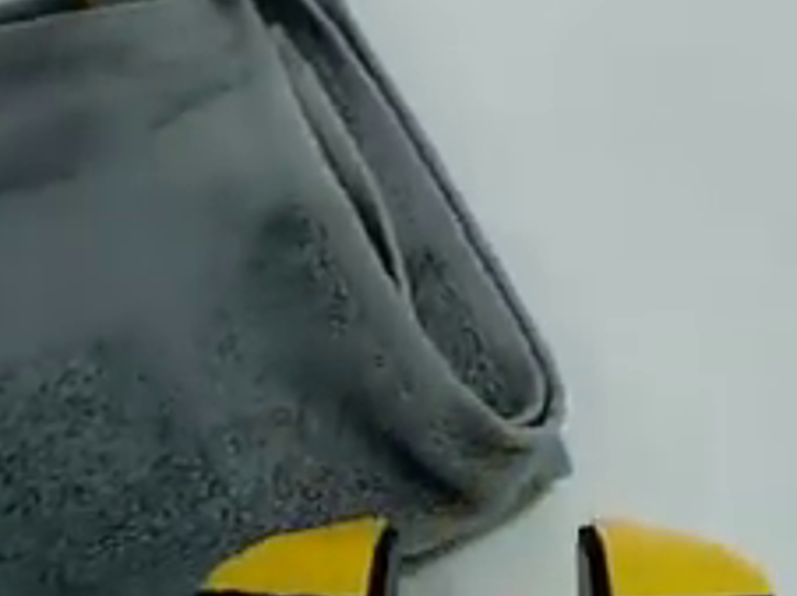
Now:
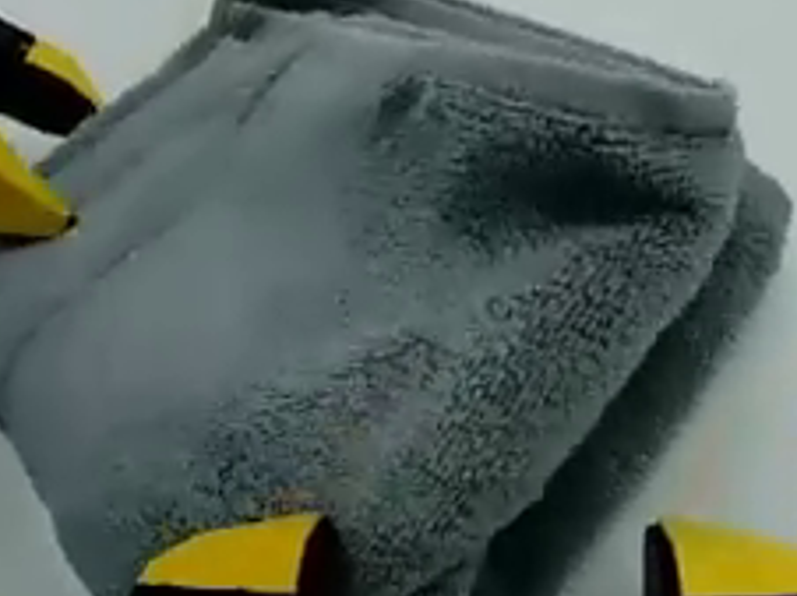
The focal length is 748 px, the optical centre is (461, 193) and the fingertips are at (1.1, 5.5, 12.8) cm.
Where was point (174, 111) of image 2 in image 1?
[118, 38]
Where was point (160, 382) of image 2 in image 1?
[0, 355]
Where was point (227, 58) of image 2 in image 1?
[188, 15]
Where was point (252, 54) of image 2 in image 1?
[207, 34]
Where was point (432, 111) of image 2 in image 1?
[305, 272]
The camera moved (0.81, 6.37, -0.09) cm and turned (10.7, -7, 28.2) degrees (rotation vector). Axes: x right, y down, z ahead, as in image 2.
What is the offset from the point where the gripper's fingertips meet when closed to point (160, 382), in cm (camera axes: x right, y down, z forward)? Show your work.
Match in image 1: (0, 355)
Lens distortion: too large to triangulate
Depth ≈ 14.6 cm
Right of the camera ≈ -6.4 cm
Down from the camera ≈ 4.0 cm
Offset = (right, down, depth) − fingertips = (-6.4, 4.0, 14.6) − (1.1, 5.5, 12.8) = (-7.5, -1.5, 1.8) cm
Between the fingers? no
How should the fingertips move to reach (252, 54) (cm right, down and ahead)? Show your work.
Match in image 1: (207, 34)
Lens distortion: large, but it has little effect on this depth
With the camera's turn undone = (207, 34) rotated by (-10.7, 7, -28.2) degrees = (294, 284)
Disparity in y = 284 − 54 = 230 px
Pixels from centre = 284 − 193 = 91 px
Depth = (focal length × move down − pixels from centre × move ahead) / disparity = (748 × 6.37 − 91 × (-0.09)) / 230 = (4764.76 − (-8.19)) / 230 = 4772.95 / 230 = 20.8 cm
Right of the camera ≈ -6.0 cm
Down from the camera ≈ -4.0 cm
Offset = (right, down, depth) − fingertips = (-6.0, -4.0, 20.8) − (1.1, 5.5, 12.8) = (-7.1, -9.5, 8.0) cm
Between the fingers? no
